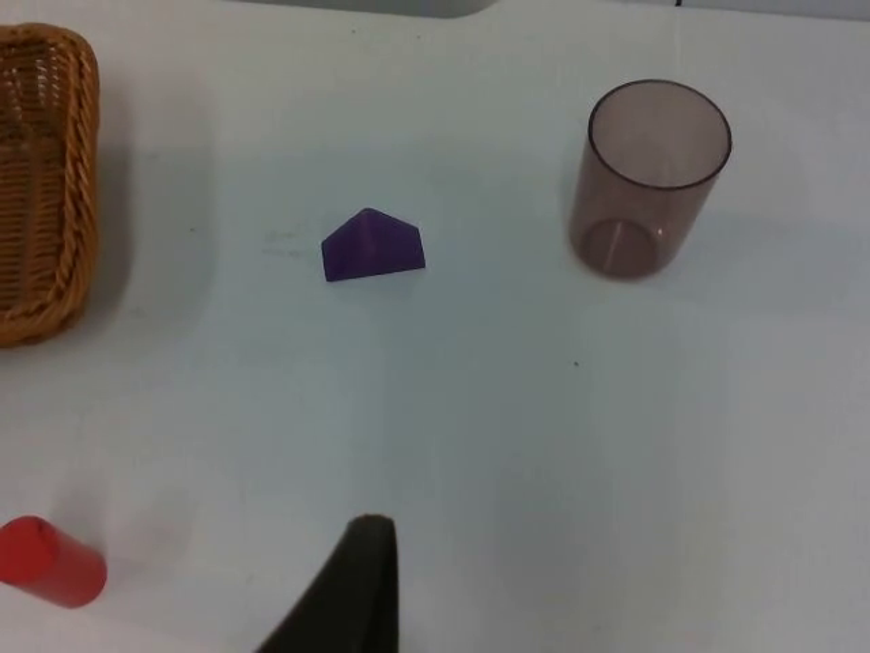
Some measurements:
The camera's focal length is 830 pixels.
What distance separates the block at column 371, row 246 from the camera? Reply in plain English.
0.460 m or so.
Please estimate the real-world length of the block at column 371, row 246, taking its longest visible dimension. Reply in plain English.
Looks like 0.059 m.
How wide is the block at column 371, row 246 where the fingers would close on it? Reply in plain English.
My estimate is 0.039 m.
